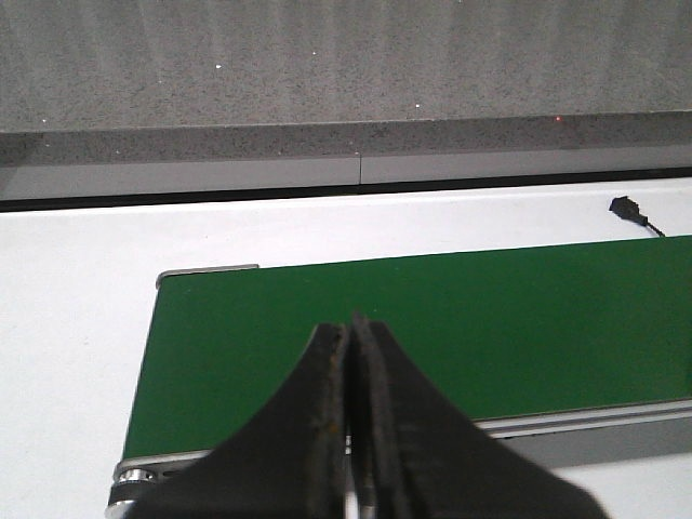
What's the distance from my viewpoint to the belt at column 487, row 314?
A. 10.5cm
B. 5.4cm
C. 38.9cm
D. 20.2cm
C
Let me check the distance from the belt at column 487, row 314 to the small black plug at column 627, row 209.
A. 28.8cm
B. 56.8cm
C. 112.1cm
A
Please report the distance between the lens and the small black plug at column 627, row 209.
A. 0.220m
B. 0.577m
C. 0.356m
B
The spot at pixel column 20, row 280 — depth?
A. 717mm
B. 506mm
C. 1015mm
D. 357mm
B
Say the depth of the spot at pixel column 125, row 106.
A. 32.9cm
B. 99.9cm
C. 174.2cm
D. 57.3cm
D
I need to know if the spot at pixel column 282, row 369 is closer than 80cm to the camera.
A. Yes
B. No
A
